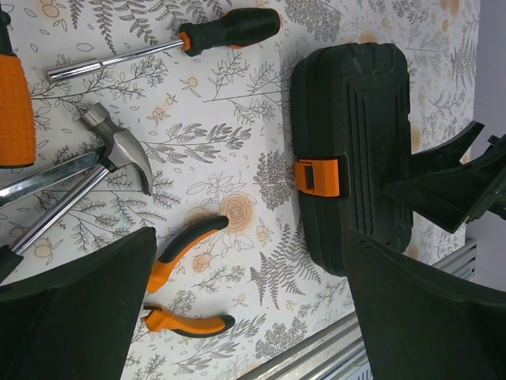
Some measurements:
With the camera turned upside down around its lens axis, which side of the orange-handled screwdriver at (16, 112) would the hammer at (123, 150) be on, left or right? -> Left
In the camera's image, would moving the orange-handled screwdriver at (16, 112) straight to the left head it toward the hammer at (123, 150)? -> No
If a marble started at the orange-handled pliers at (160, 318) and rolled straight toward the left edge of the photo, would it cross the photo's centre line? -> No
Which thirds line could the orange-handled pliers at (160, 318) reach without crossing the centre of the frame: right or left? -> Left
